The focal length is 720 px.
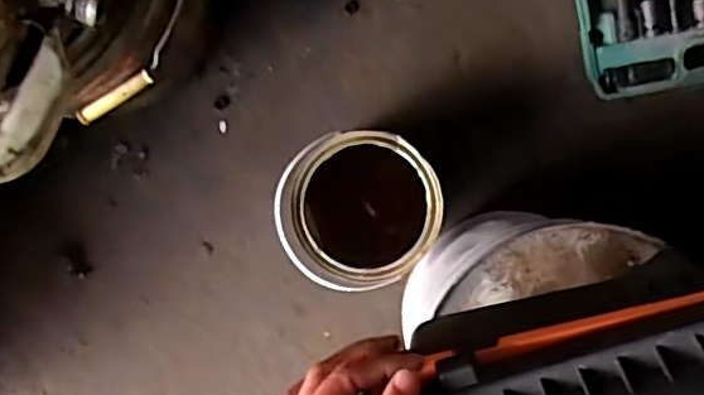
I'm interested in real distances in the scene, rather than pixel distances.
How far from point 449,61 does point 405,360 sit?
0.573 meters

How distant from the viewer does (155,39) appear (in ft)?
2.226

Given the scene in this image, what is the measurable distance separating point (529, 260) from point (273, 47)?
18.85 inches

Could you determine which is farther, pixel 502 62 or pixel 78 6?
pixel 502 62

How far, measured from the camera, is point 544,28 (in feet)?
2.906

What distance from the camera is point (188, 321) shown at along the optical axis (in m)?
0.934

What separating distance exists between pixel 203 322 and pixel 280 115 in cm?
28.6

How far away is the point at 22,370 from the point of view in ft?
3.053

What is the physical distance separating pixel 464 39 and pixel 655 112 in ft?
0.822

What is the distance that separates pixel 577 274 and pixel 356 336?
401mm

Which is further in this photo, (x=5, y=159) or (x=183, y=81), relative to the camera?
(x=183, y=81)

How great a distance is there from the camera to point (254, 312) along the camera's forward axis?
93.2 cm

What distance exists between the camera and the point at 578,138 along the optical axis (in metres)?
0.904

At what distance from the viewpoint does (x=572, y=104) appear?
895 millimetres

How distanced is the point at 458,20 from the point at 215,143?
341 millimetres

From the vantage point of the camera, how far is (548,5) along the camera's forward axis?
2.893ft

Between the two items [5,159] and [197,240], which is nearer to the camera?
[5,159]

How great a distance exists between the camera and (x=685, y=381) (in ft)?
1.151

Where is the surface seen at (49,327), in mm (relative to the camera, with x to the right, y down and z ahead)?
(-383, 165, 917)

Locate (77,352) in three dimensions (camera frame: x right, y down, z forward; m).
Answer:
(-0.351, 0.199, 0.925)

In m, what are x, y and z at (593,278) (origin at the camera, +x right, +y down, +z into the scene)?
(0.193, 0.065, 0.574)
